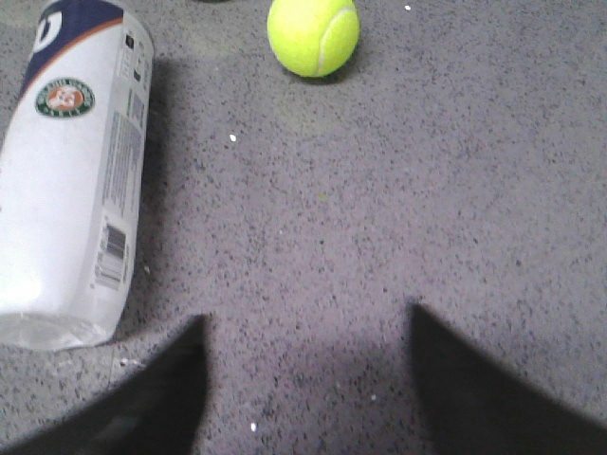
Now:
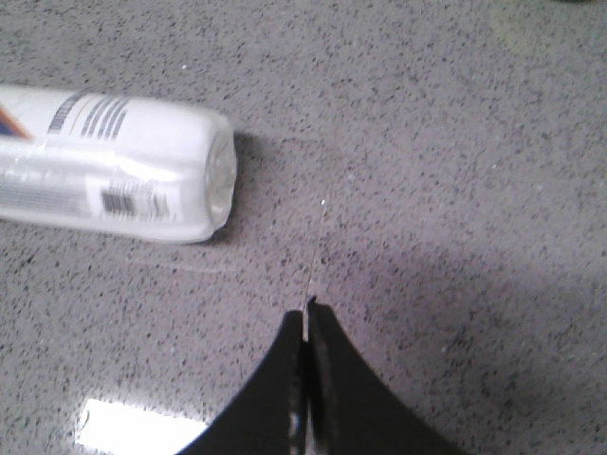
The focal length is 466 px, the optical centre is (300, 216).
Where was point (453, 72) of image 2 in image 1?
[234, 157]
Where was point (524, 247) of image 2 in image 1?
[316, 300]
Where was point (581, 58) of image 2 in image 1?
[340, 128]
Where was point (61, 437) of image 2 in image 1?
out of view
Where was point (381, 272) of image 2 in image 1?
hidden
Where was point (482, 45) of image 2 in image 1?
[256, 132]
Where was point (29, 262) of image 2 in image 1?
out of view
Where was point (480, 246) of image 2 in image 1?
[276, 309]
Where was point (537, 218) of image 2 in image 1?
[323, 271]
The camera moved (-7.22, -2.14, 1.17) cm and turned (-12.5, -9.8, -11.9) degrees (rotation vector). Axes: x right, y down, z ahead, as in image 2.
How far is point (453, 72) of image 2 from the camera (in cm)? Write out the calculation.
Same point in image 1: (234, 157)
Lens distortion: small
Without the rotation = (234, 157) rotated by (12.5, 9.8, 11.9) degrees = (338, 46)
Disparity in x = 338 - 453 = -115 px
Pixels from centre = 338 - 300 = 38 px
Depth = (focal length * move right - pixels from centre * move ahead) / disparity = (466 * (-7.22) - 38 * 1.17) / (-115) = (-3364.52 - 44.46) / (-115) = -3408.98 / (-115) = 29.6 cm
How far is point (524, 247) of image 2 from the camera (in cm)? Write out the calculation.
Same point in image 1: (316, 300)
Lens distortion: small
Without the rotation = (316, 300) rotated by (12.5, 9.8, 11.9) degrees = (389, 208)
Disparity in x = 389 - 524 = -135 px
Pixels from centre = 389 - 300 = 89 px
Depth = (focal length * move right - pixels from centre * move ahead) / disparity = (466 * (-7.22) - 89 * 1.17) / (-135) = (-3364.52 - 104.13) / (-135) = -3468.65 / (-135) = 25.7 cm
